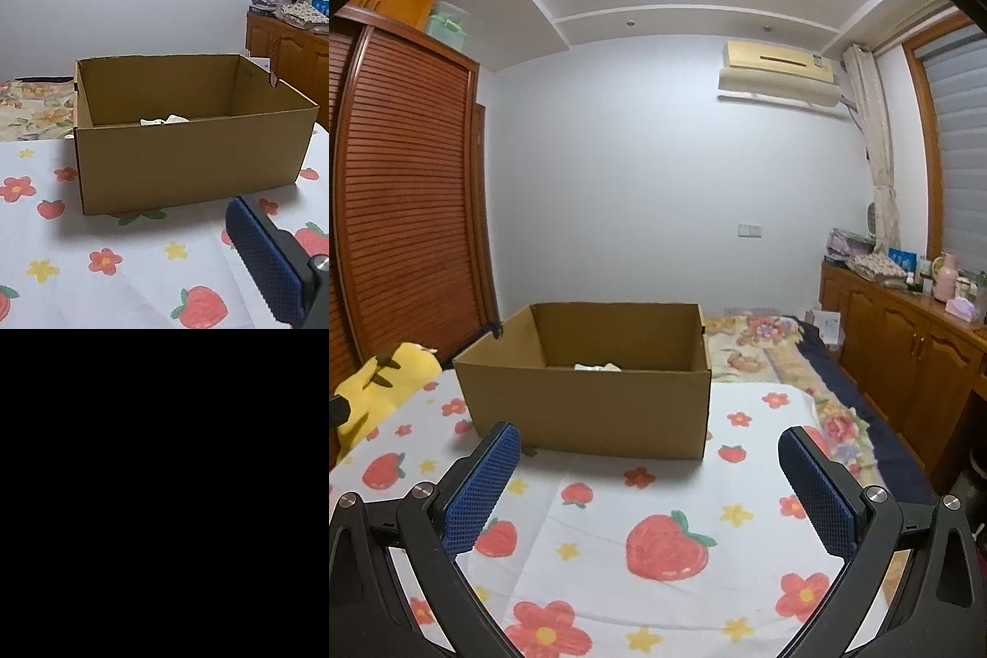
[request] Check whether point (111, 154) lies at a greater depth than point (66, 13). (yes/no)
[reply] No
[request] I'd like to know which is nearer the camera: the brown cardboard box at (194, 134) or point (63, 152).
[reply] brown cardboard box at (194, 134)
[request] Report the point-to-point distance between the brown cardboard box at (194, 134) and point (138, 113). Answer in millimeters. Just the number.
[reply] 242
